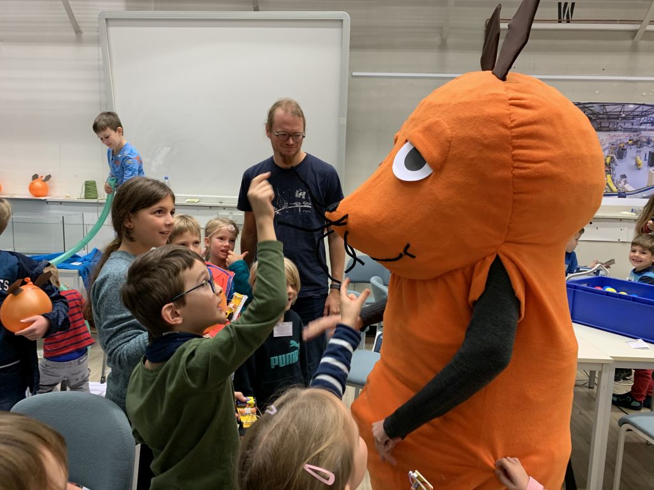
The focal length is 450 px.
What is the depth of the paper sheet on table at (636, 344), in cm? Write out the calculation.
Endpoints: (626, 343), (649, 344)
Real size ~ 10.0 cm
Size in the image = sqrt((649 - 626)**2 + (344 - 343)**2) = 23 px
Depth = focal length * real size / size in the image = 450 * 10.0 / 23 = 195.7 cm
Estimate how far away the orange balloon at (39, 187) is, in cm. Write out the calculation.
Endpoints: (37, 173), (37, 197)
Real size ~ 24.4 cm
Size in the image = 197 - 173 = 24 px
Depth = focal length * real size / size in the image = 450 * 24.4 / 24 = 457.5 cm
